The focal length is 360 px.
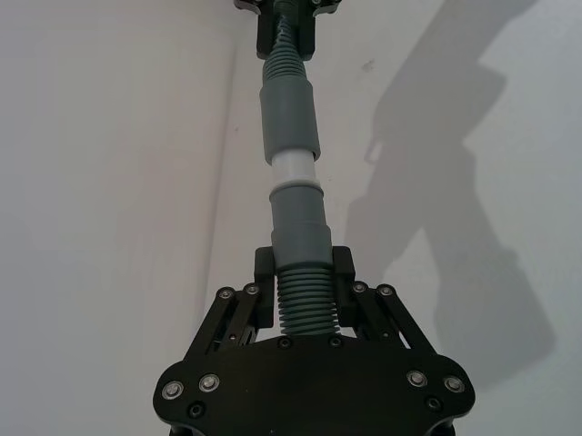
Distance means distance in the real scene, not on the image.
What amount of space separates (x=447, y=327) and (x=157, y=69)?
694mm

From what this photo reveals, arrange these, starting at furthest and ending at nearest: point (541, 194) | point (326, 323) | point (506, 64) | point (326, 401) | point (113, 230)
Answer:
1. point (113, 230)
2. point (506, 64)
3. point (541, 194)
4. point (326, 323)
5. point (326, 401)

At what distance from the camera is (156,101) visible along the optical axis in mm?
677

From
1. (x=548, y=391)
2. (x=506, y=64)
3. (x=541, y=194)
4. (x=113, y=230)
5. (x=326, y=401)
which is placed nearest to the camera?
(x=326, y=401)

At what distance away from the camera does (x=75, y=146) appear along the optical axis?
0.55 metres

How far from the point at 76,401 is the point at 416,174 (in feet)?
1.65

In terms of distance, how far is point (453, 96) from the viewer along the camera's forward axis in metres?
0.32

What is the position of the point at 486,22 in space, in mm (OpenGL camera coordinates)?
(185, 186, -333)

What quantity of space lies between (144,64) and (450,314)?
2.255ft

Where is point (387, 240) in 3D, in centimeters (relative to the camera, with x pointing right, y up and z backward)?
(8.0, -1.7, -29.2)

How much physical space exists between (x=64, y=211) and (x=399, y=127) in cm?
47.3

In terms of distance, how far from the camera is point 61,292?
1.597 ft

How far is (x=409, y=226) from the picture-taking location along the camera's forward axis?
11.18 inches

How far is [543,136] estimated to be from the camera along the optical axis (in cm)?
24.6

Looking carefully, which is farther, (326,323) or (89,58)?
(89,58)

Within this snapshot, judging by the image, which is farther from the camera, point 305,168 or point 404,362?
point 305,168

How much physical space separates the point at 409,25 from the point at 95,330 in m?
0.58

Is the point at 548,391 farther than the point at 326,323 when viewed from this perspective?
Yes

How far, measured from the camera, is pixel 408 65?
0.39 meters

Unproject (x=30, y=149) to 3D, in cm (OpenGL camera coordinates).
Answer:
(-36.9, 10.0, -50.4)

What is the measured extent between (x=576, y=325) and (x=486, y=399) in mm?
60

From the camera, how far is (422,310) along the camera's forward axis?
0.794 feet

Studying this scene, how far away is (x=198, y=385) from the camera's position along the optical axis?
10.0 centimetres
